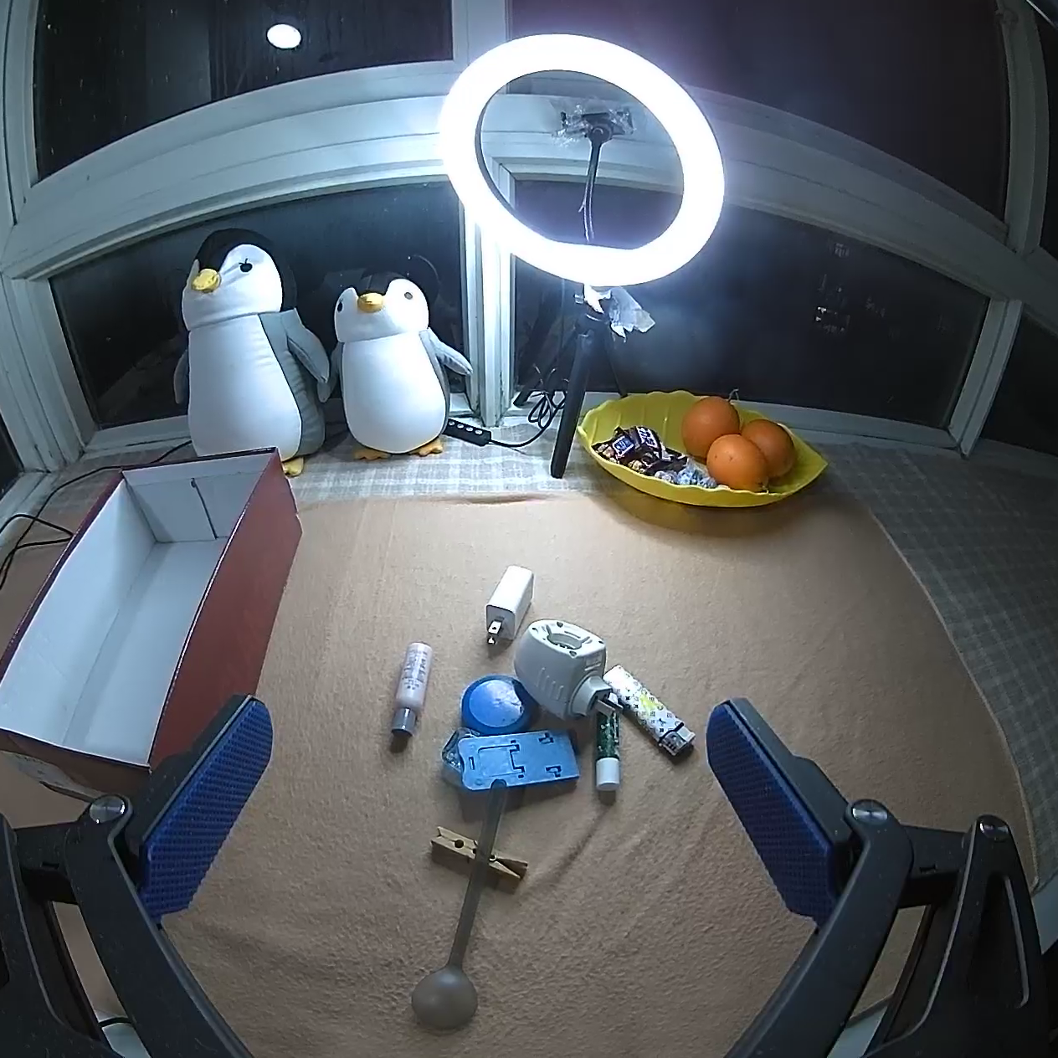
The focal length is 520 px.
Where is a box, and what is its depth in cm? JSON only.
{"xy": [152, 618], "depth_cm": 42.0}
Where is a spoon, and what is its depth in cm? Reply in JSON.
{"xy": [450, 992], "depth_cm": 20.5}
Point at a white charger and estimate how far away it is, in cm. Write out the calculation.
Location: (511, 598)
Edges: (490, 644), (525, 568)
Size in pixels = √((525 − 490)² + (644 − 568)²) = 84 px
Physical size ≈ 6.7 cm
Depth = focal length × physical size ÷ size in pixels = 520 × 6.7 ÷ 84 = 41.5 cm
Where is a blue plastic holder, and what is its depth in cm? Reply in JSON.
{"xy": [516, 757], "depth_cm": 31.8}
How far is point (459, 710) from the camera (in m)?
0.364
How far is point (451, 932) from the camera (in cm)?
24.4
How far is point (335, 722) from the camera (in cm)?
35.4
